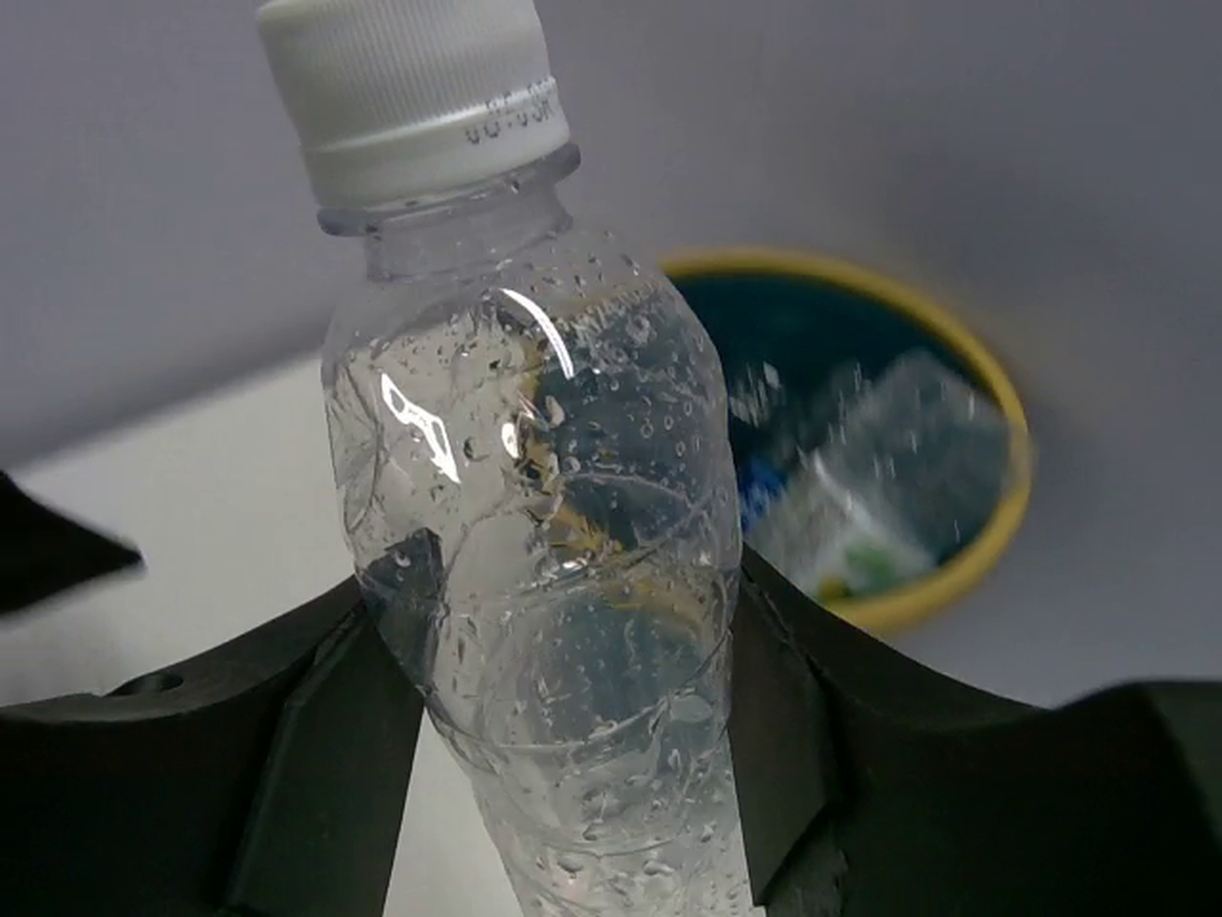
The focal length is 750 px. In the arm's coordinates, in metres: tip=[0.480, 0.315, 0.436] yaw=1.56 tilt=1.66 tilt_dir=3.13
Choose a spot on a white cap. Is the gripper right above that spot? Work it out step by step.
White cap: pixel (413, 96)
Spot straight below the gripper: below the image
Offset right in the image ≈ -0.020 m
Offset up in the image ≈ -0.002 m
Image right, in the arm's axes = (cos(yaw), sin(yaw)) = (cos(1.56), sin(1.56)) = (0.011, 1.000)
Image up, in the arm's axes = (-sin(yaw), cos(yaw)) = (-1.000, 0.011)
Move = offset right × image right + offset up × image up = -0.020 × (0.011, 1.000) + (-0.002) × (-1.000, 0.011) = (0.002, -0.020) m
Target = tip + move = (0.480, 0.315) + (0.002, -0.020) = (0.482, 0.295) m
Length of the move = √(0.002² + (-0.020)²) = 0.02010 m
Lined up (within 0.02 m)? 0.02010 ≥ 0.02, so no
